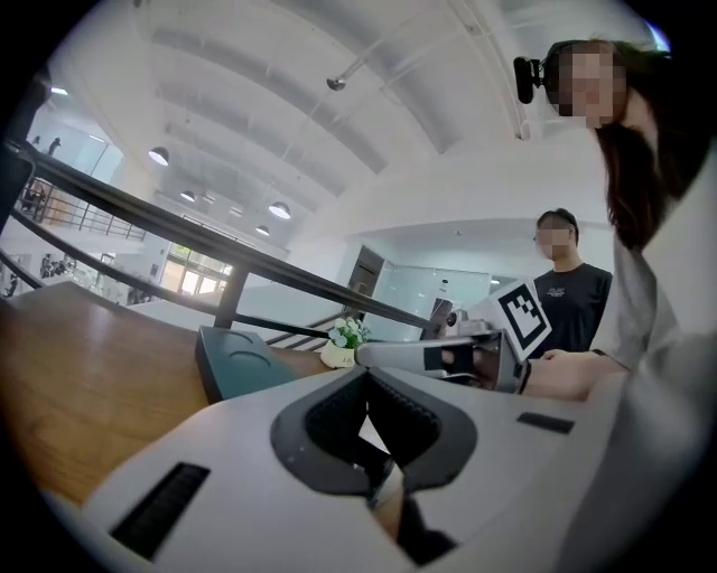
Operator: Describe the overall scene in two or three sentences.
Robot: A fisheye view shows a bright indoor space with a white ceiling, hanging lamps and a dark railing beside a wooden table. A dark teal box and a small pot of flowers sit near the railing, with gripper jaws in the foreground. Two people are on the right, one of them close to the camera and wearing a head-mounted device.
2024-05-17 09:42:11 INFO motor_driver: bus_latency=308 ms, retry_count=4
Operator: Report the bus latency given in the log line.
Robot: 308 ms
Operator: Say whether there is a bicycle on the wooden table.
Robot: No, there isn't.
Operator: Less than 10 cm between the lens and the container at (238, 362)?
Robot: No
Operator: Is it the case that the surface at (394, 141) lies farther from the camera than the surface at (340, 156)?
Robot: No
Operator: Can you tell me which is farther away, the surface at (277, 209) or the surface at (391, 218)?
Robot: The surface at (277, 209)
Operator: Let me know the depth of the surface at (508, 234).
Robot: 154 cm
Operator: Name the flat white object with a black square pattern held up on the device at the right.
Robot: A fiducial marker tag
